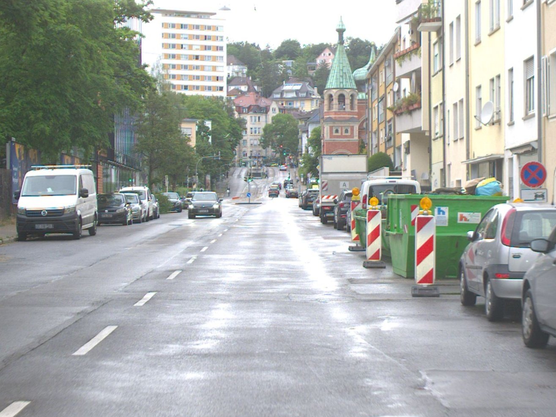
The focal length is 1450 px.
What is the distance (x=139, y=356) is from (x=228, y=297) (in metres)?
6.73

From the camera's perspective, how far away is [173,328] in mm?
15755

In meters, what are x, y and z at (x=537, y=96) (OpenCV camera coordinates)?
(7.85, -3.36, 43.88)

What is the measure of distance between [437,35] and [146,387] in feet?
201

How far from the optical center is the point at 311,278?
24.1 meters

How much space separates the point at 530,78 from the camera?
44.7 m

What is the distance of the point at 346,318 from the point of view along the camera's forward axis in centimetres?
1750

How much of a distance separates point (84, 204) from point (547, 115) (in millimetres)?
14811

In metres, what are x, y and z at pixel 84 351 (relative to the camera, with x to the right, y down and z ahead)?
(-1.80, 1.32, 13.53)

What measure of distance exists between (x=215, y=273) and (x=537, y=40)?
70.7 feet

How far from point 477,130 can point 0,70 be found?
21554 millimetres

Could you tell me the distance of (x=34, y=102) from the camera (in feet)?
207

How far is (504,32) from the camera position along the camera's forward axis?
49543mm

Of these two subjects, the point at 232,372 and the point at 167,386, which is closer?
the point at 167,386

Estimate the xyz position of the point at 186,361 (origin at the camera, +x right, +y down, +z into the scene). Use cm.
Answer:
(-83, 138, 1314)

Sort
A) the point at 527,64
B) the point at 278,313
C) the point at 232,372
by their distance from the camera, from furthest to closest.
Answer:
1. the point at 527,64
2. the point at 278,313
3. the point at 232,372

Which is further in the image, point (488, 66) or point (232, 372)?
point (488, 66)

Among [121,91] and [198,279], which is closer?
[198,279]

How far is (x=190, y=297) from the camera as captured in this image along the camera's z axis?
19850mm

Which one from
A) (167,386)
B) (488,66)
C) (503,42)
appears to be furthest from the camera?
(488,66)

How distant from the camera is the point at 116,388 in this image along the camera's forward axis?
11.3 meters

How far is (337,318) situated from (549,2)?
86.5ft

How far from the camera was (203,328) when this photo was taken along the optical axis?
15.9 m
